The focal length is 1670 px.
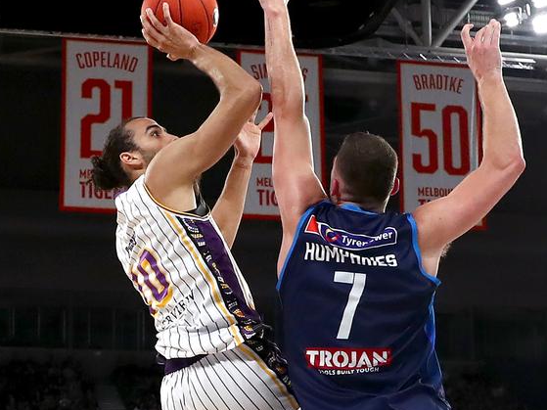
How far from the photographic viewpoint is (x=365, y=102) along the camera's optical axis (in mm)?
31386

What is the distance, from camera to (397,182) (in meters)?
7.04

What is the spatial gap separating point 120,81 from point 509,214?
26.1m

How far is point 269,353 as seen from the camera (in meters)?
6.78

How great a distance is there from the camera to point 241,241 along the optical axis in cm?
4268

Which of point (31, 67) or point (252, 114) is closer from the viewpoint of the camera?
point (252, 114)

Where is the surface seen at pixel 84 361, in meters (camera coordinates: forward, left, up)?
(42.90, 4.84, -4.02)

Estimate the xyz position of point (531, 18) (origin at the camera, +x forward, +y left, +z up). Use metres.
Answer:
(24.60, -3.80, 2.75)

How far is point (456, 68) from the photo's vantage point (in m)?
22.1

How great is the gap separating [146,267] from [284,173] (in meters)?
1.03

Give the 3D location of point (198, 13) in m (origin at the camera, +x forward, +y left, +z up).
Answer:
(8.15, 0.37, 0.93)

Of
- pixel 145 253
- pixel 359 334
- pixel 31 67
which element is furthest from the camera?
pixel 31 67

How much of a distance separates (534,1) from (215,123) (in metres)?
17.9

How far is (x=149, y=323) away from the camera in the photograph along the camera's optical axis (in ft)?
143

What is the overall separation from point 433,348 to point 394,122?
27.8 metres

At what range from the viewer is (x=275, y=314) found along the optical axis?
43.4 metres

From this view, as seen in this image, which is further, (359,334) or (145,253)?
(145,253)

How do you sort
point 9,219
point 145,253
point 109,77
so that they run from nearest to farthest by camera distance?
1. point 145,253
2. point 109,77
3. point 9,219

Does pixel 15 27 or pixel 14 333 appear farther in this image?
pixel 14 333

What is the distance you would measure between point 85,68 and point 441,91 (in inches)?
186

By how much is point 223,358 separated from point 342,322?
0.85 metres

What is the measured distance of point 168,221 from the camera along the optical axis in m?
6.88

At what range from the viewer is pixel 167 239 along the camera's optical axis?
6.89m
